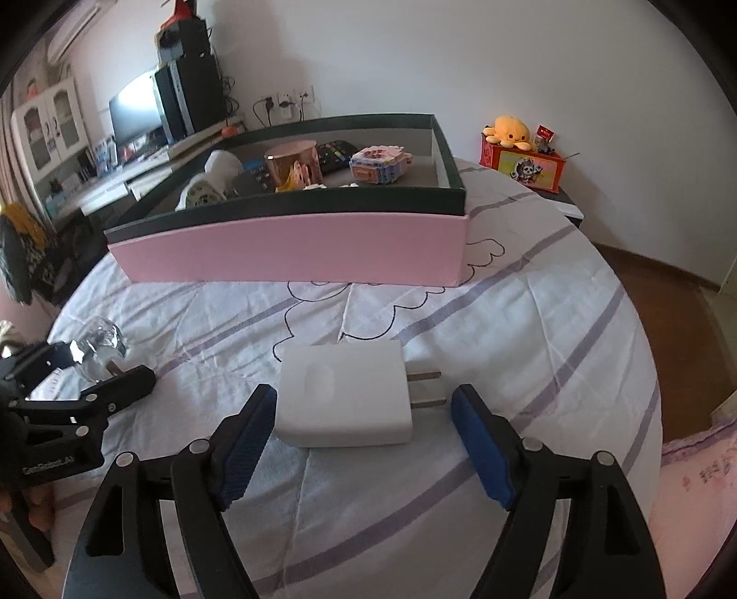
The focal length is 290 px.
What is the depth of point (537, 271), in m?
0.155
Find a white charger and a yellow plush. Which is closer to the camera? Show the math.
White charger: pixel (344, 394), depth ≈ 9.8 cm
Yellow plush: pixel (507, 132), depth ≈ 78.1 cm
Compare the depths: 9.8 < 78.1
Closer: white charger
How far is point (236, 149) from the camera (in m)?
0.311
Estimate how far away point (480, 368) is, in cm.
11.8
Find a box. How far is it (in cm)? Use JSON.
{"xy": [533, 169], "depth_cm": 84.4}
